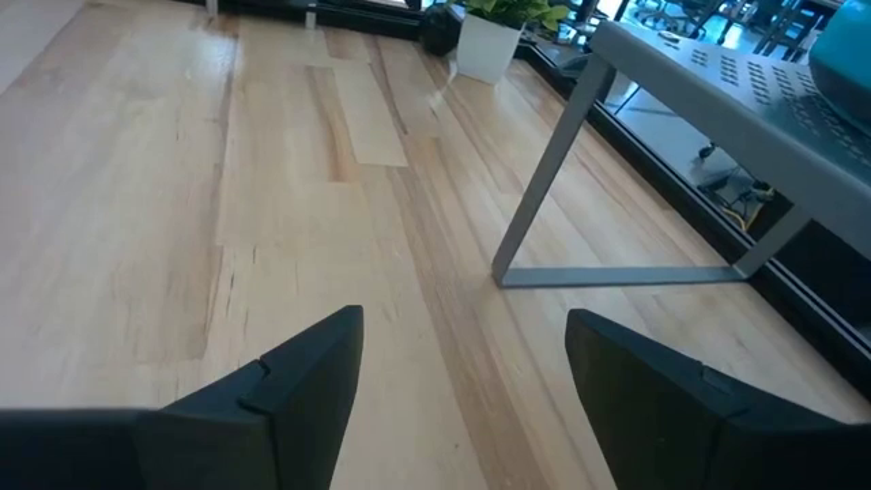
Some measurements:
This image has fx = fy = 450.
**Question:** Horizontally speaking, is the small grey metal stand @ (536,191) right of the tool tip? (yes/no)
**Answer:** Yes.

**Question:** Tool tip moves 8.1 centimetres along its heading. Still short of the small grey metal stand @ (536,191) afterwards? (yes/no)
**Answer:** Yes.

